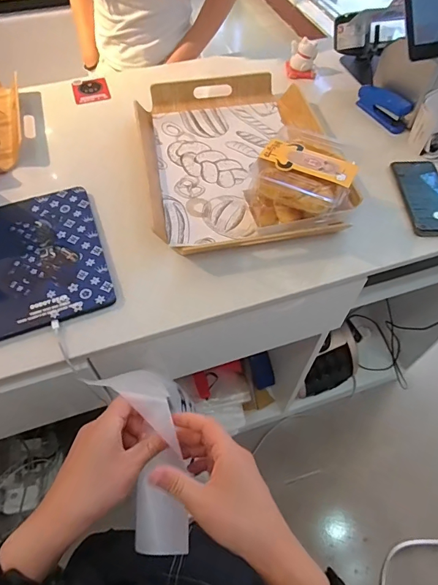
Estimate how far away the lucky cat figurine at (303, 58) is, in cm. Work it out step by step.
Edge pixels: (304, 36), (304, 79)
Actual size ≈ 9.5 cm
Apparent size = 79 − 36 = 43 px
Focal length ≈ 390 px
Distance = focal length × actual size / apparent size = 390 × 9.5 / 43 = 86.2 cm
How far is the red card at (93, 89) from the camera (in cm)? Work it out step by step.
Edge pixels: (73, 94), (108, 88)
Actual size ≈ 7.9 cm
Apparent size = √((108 − 73)² + (94 − 88)²) = 36 px
Distance = focal length × actual size / apparent size = 390 × 7.9 / 36 = 85.6 cm
